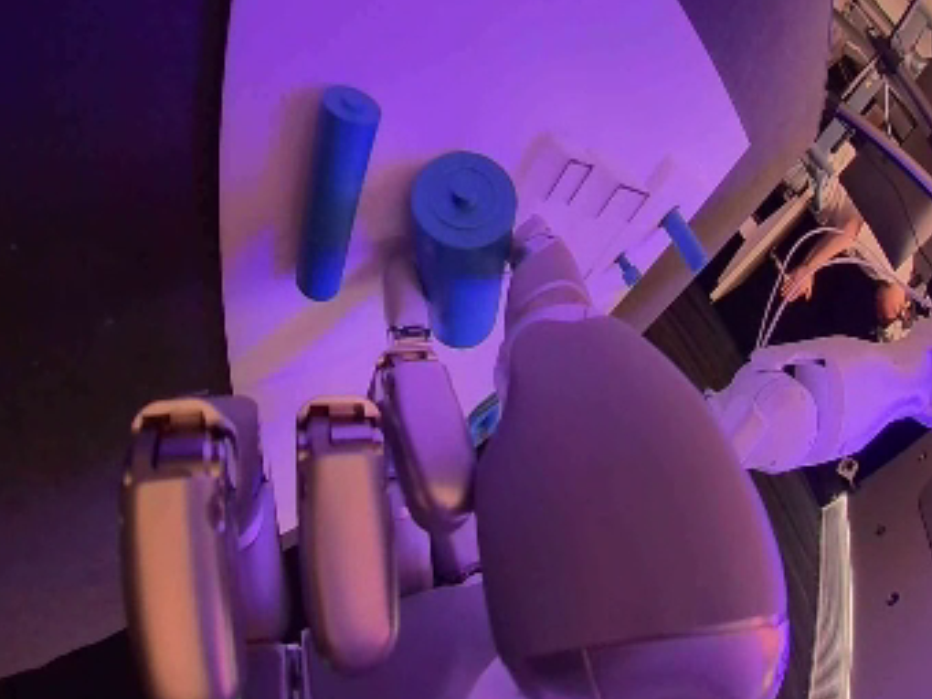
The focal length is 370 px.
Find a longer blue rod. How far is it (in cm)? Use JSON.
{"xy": [335, 190], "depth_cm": 7.9}
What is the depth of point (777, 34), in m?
0.16
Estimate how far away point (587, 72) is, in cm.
11.6
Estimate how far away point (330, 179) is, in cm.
7.7
